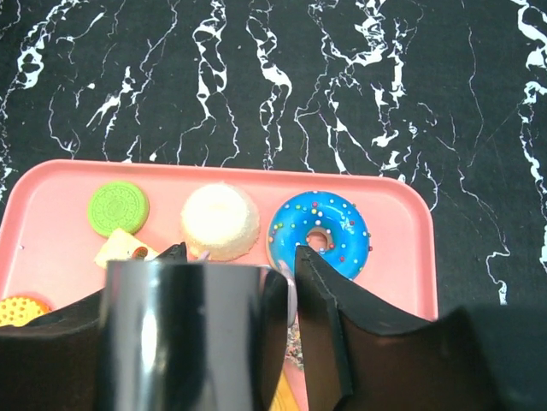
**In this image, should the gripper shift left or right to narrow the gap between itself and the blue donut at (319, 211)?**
Right

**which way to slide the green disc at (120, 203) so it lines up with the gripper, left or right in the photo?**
Right

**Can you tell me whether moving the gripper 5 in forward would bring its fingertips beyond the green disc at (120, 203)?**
Yes

